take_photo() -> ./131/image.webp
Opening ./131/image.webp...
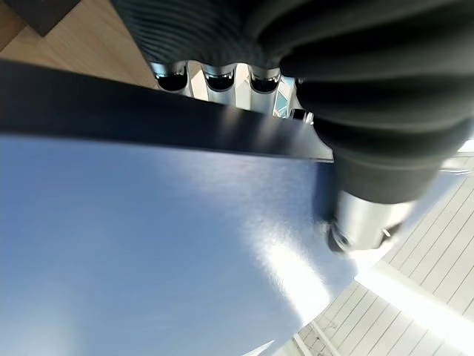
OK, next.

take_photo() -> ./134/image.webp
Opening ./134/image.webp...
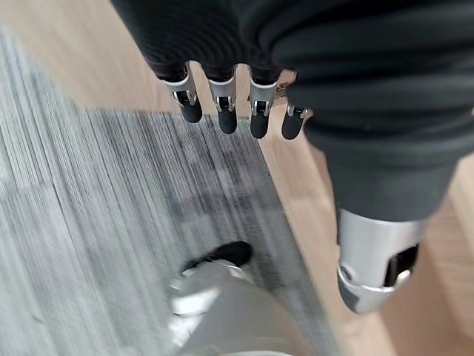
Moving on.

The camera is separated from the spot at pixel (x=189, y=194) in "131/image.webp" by 6.8 centimeters.
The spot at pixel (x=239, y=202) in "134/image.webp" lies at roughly 60.1 centimeters from the camera.
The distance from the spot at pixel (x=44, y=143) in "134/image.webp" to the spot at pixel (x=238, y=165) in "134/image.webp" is 41.4 centimeters.
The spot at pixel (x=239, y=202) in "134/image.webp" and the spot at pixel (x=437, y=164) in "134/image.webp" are 55.2 centimeters apart.
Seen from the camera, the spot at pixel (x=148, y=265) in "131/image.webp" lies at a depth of 7.8 centimeters.
